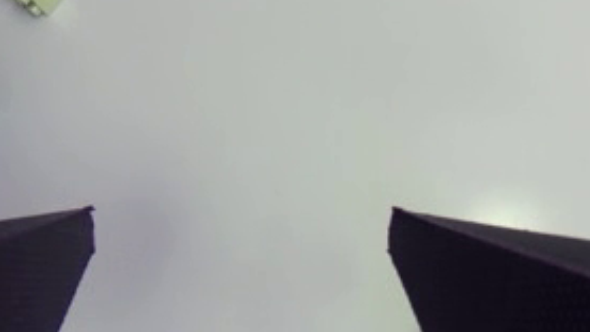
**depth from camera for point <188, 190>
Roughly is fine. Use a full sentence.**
The distance from the camera to point <188, 190> is 25 centimeters.

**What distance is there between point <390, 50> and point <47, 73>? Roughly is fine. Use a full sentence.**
The estimated distance from point <47, 73> to point <390, 50> is 20 centimeters.

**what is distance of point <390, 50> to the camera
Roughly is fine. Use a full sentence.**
The range from the camera to point <390, 50> is 27 centimeters.

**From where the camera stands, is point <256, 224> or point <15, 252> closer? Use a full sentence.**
Measured from the camera, the closer of point <256, 224> and point <15, 252> is point <15, 252>.

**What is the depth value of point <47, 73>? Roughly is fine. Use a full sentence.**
In this image, the depth of point <47, 73> is roughly 26 centimeters.

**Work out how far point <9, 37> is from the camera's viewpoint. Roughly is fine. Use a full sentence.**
The range from the camera to point <9, 37> is 26 centimeters.

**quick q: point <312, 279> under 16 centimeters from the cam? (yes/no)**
no

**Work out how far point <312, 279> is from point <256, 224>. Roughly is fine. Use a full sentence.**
The segment joining point <312, 279> and point <256, 224> has a length of 4 centimeters.

